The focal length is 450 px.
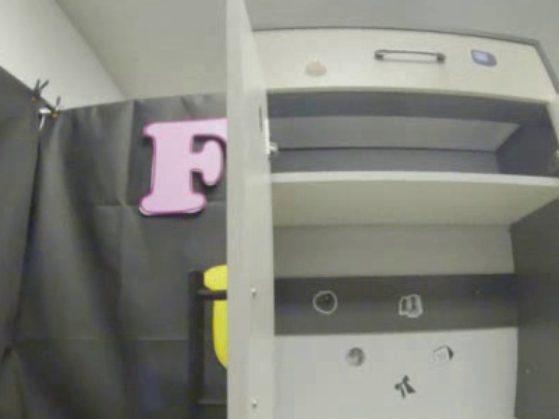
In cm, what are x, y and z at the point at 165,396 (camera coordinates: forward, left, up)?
(28.0, 7.9, -14.8)

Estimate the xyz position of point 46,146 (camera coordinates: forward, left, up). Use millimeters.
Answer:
(380, 216, 76)

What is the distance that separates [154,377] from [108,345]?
48 millimetres

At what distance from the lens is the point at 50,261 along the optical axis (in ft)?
1.093

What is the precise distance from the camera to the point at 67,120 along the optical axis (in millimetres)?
389

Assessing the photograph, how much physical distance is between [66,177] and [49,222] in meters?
0.048

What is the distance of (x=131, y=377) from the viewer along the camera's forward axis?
29.0 centimetres

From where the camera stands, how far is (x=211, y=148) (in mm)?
349

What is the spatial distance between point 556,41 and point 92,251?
0.568m

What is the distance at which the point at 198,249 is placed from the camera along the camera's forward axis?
12.65 inches

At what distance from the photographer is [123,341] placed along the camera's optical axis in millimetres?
302

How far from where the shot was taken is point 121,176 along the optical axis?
0.355m

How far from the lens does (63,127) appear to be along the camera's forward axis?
387 millimetres
